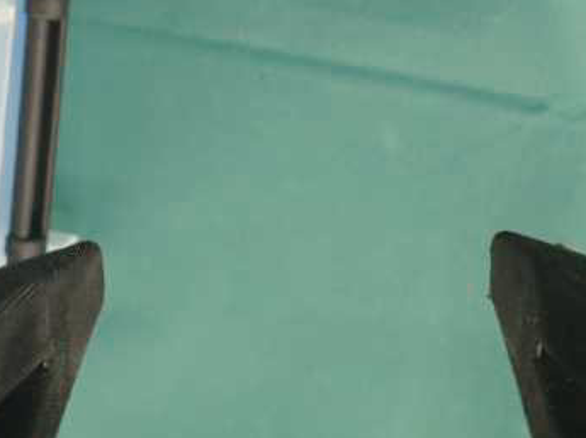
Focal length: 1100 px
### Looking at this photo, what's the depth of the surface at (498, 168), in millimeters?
~363mm.

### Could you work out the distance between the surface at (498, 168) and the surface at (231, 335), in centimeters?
~10.8cm.

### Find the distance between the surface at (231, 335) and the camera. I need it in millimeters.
~386mm.

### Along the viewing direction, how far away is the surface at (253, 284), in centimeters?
~38.0cm.

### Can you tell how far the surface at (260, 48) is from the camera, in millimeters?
~356mm.

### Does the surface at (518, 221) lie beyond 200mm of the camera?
Yes.

